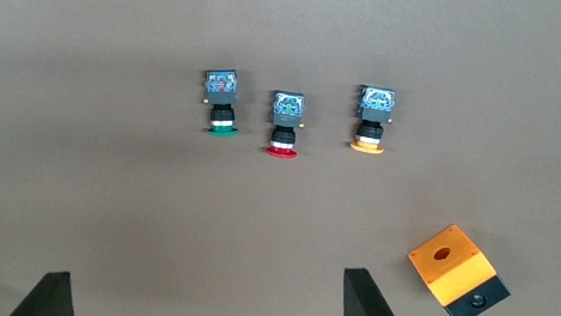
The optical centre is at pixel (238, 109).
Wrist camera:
[request] Assuming the axes x forward, y left, z up, what is the location of the green-capped button in millimeters relative to the camera?
[reply] (541, 21, 9)
